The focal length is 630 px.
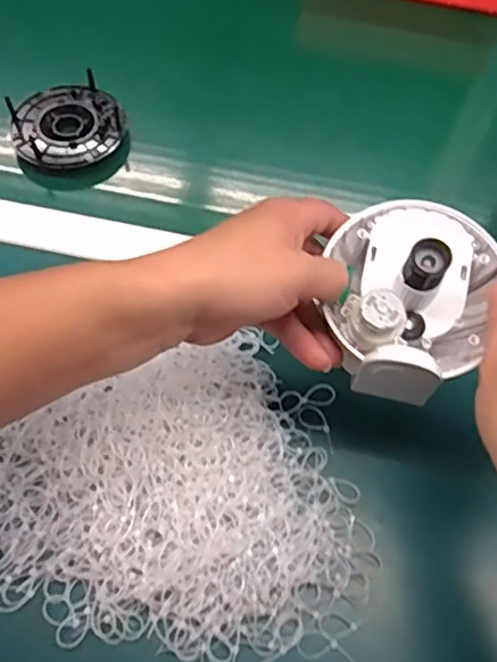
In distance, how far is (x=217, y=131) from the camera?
959 millimetres

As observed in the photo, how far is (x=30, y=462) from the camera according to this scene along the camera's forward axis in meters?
0.429

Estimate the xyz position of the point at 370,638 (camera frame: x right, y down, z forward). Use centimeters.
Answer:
(8.5, 21.5, 44.4)

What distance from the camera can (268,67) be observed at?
0.869 meters

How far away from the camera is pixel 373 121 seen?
3.022 ft

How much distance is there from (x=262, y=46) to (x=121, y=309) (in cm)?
64.2

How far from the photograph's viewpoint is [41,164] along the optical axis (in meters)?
0.568

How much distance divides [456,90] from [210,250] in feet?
2.184

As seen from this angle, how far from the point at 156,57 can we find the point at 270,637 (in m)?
0.769

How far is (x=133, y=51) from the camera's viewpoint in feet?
2.908

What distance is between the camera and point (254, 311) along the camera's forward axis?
345 millimetres

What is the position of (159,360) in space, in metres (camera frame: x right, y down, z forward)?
(-0.062, 0.020, 0.450)

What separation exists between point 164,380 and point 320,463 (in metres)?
0.123

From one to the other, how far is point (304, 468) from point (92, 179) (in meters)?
0.333

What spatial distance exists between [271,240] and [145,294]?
0.073 m

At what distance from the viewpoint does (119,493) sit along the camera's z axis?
0.408 m

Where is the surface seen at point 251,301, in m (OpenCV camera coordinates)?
(0.002, -0.015, 0.337)

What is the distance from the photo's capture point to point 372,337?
364 millimetres

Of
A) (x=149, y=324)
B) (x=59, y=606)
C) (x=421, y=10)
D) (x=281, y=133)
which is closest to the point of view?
(x=149, y=324)

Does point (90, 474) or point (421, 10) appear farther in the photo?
point (421, 10)

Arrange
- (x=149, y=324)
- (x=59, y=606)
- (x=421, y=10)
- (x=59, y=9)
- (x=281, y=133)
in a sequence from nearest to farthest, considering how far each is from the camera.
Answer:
1. (x=149, y=324)
2. (x=59, y=606)
3. (x=421, y=10)
4. (x=59, y=9)
5. (x=281, y=133)

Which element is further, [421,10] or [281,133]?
[281,133]

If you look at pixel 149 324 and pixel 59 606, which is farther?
pixel 59 606
